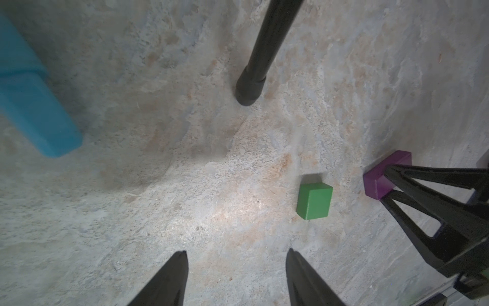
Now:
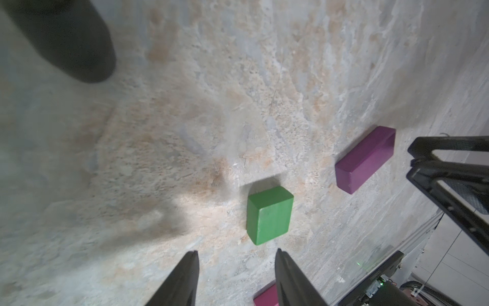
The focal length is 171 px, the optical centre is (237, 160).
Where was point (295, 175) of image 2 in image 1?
[333, 177]
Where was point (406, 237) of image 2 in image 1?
[447, 279]
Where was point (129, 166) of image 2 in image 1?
[244, 149]
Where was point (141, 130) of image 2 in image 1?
[253, 131]
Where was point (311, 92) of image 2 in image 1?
[345, 120]
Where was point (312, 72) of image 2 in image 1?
[345, 108]
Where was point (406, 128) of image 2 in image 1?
[424, 156]
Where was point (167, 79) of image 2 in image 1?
[270, 107]
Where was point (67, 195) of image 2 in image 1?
[216, 159]
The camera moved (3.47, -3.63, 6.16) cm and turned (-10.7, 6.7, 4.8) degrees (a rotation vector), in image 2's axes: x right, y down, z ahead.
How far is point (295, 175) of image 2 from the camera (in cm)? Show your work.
Same point in image 1: (333, 177)
Lens distortion: small
Corrected for the turn = (333, 177) rotated by (10.7, -6.7, -4.8) degrees = (308, 138)
Disparity in y = 138 - 175 = -37 px
Pixels from centre = 138 - 160 = -22 px
Depth = (focal length * move down - pixels from centre * move ahead) / disparity = (171 * (-3.63) - (-22) * 6.16) / (-37) = (-620.73 - (-135.52)) / (-37) = -485.21 / (-37) = 13.1 cm
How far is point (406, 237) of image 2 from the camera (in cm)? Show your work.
Same point in image 1: (447, 279)
Lens distortion: small, but non-square pixels can throw off triangulation
Estimated depth ~ 38.6 cm
